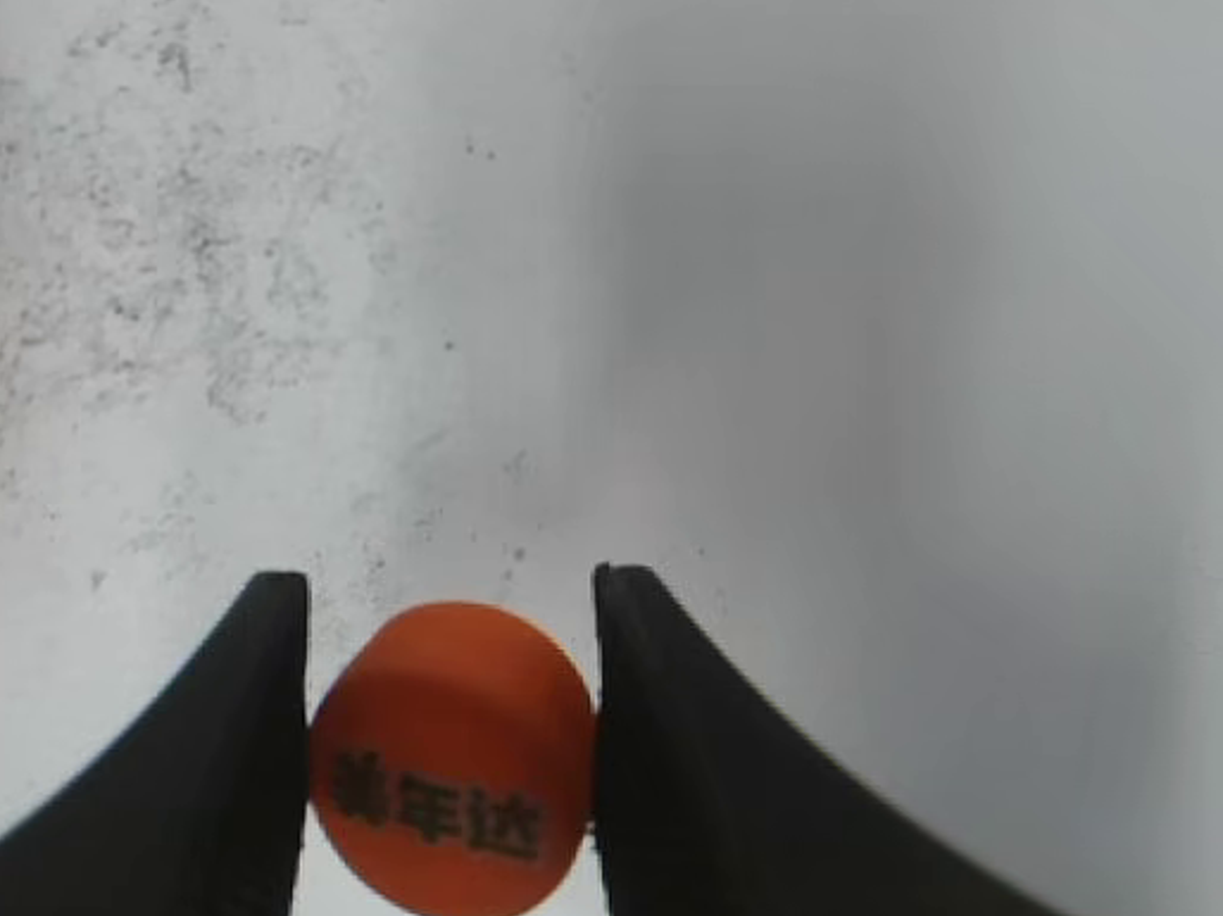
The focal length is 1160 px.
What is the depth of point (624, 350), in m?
0.169
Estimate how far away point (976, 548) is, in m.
0.164
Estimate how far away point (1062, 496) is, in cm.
16.2
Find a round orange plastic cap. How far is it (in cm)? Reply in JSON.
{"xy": [453, 733], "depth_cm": 10.4}
